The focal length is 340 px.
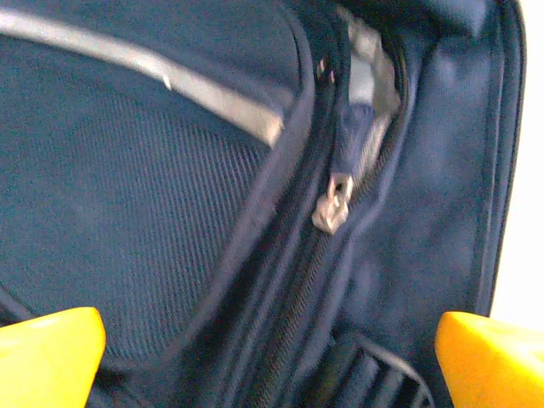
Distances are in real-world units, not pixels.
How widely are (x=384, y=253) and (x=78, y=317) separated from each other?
0.319 feet

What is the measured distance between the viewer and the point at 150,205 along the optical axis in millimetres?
127

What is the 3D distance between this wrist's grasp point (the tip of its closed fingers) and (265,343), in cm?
2.1

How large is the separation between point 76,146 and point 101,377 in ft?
0.31

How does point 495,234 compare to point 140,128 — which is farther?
point 140,128

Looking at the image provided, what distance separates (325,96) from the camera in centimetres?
13.1

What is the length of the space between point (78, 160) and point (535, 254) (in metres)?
0.18

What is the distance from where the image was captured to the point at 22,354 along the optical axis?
2.62 inches

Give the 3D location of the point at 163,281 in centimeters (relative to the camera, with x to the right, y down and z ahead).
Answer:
(-3.6, 2.6, 11.6)

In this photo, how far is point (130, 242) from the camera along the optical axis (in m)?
0.12

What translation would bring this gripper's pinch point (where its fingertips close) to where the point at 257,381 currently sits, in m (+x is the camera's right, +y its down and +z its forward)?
(-0.004, 0.023, 0.016)

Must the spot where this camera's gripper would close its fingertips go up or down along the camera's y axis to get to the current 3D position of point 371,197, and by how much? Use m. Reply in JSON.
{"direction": "up", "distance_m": 0.037}

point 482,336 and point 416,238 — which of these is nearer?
point 482,336

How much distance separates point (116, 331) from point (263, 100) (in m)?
0.10

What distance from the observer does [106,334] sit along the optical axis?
11.6cm

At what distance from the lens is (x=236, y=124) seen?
12.3cm

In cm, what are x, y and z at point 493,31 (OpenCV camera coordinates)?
(7.2, -5.6, 10.5)

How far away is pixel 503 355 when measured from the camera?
69 millimetres

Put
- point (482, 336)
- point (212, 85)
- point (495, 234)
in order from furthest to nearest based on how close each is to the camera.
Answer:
point (212, 85) → point (495, 234) → point (482, 336)

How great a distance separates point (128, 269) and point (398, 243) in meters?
0.10

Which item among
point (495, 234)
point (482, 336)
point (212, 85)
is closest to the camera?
point (482, 336)

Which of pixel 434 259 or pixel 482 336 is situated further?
pixel 434 259

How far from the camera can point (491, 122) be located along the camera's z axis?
105 mm

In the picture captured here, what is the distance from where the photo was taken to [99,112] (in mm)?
147

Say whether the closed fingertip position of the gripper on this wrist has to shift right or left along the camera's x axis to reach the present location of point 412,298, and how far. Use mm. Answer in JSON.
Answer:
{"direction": "right", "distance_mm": 50}

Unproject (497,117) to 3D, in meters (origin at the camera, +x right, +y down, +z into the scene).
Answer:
(0.073, -0.028, 0.105)

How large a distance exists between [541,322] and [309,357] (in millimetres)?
80
